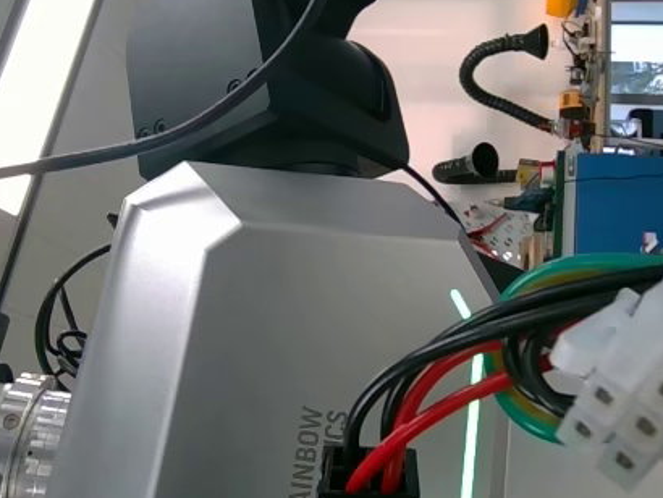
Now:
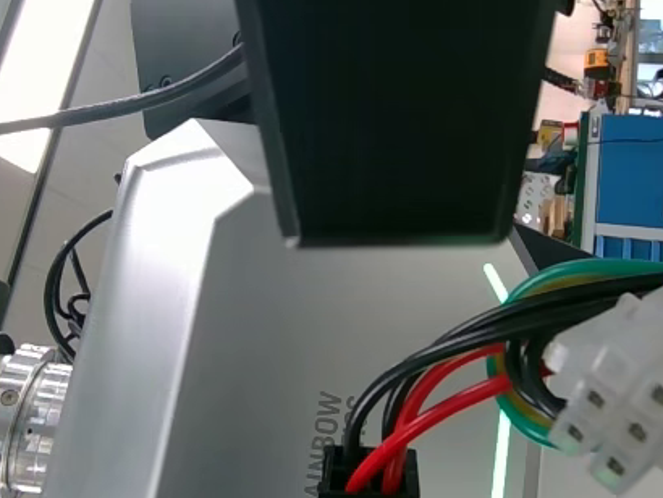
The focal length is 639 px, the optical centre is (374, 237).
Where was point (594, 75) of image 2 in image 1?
[569, 115]
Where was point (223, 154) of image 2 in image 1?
[213, 192]
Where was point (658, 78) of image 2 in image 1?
[631, 118]
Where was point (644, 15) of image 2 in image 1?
[615, 58]
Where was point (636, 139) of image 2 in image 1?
[611, 177]
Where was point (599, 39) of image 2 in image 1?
[572, 81]
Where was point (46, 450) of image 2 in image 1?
[45, 473]
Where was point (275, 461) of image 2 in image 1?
[262, 472]
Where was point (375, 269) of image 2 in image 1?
[353, 295]
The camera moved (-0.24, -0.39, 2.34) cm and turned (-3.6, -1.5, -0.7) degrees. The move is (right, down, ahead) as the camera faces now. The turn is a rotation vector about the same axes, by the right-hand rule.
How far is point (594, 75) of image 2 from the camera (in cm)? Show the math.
In image 1: (569, 115)
Lens distortion: small
Corrected for the turn = (569, 115) rotated by (3.6, 1.5, 0.7) degrees = (592, 74)
Shift in x = 592 - 594 = -2 px, too small to triangulate
Estimated depth ≈ 286.1 cm
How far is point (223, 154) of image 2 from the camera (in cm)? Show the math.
In image 1: (213, 192)
Lens distortion: small
Corrected for the turn = (213, 192) rotated by (3.6, 1.5, 0.7) degrees = (231, 150)
Shift in x = 231 - 223 = 8 px, too small to triangulate
Estimated depth ≈ 23.2 cm
